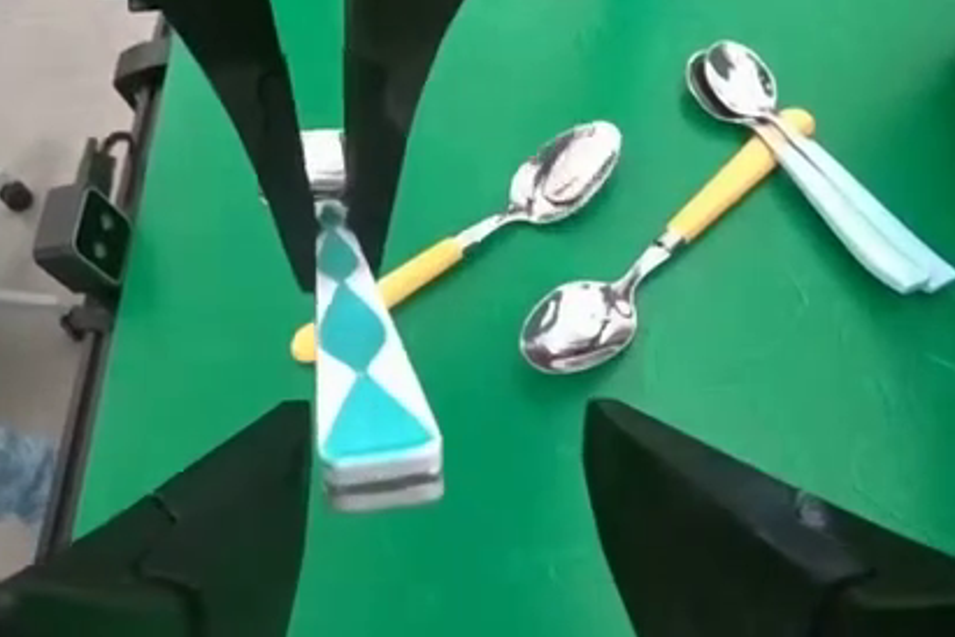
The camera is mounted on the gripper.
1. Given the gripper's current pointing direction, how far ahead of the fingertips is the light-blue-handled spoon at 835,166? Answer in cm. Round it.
~25 cm
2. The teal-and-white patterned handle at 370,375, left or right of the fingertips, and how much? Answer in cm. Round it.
left 1 cm
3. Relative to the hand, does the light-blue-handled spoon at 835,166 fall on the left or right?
right
